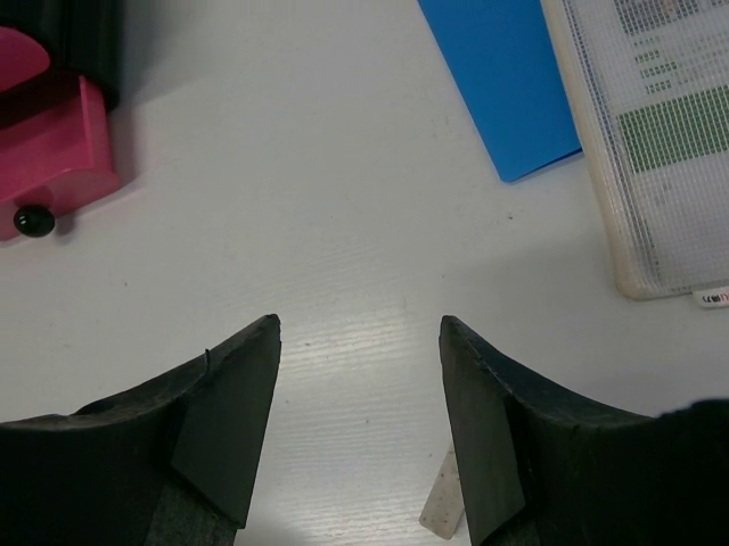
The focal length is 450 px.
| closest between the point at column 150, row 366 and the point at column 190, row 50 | The point at column 150, row 366 |
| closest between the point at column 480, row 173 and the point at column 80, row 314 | The point at column 480, row 173 |
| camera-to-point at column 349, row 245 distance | 324 mm |
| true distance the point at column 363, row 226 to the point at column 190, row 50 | 272 mm |
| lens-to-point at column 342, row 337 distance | 309 mm |
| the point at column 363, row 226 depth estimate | 324 mm |
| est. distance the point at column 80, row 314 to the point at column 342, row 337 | 252 mm |
